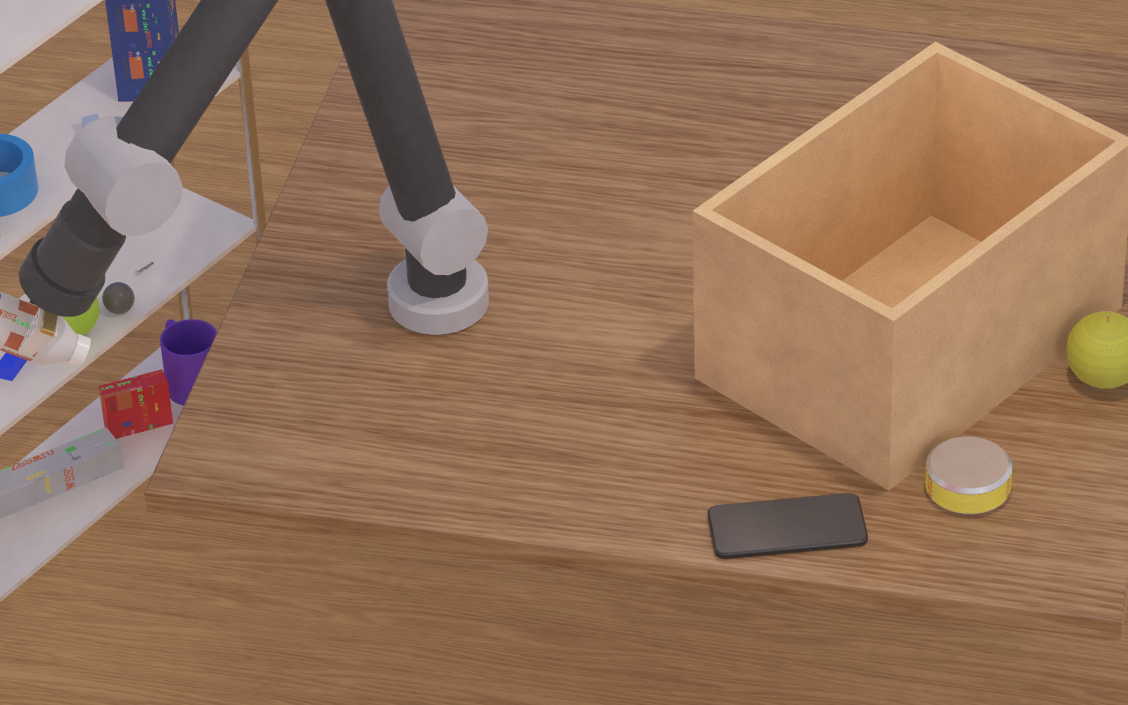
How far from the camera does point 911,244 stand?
165.10 inches

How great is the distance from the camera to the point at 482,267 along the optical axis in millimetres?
4141

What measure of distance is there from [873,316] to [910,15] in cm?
197.9

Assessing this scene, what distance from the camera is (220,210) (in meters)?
4.990

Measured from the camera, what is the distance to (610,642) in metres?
4.724

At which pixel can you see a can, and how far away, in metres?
(968, 475), 3.863 metres

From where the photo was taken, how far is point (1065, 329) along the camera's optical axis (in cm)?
403.3

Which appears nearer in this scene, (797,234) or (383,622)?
(797,234)

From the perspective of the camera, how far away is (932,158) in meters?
4.179

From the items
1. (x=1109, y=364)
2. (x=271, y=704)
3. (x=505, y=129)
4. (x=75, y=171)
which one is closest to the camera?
(x=75, y=171)

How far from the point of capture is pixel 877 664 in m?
4.682

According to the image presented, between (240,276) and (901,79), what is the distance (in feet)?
4.803

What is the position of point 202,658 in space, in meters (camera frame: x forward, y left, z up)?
(4.725, 0.436, -0.369)

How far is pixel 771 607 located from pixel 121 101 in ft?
3.289

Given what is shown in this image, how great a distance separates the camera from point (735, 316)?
3.938 meters

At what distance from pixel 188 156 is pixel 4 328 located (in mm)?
1684

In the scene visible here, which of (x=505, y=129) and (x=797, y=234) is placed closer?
(x=797, y=234)

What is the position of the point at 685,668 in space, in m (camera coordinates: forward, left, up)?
(4.687, -0.145, -0.378)
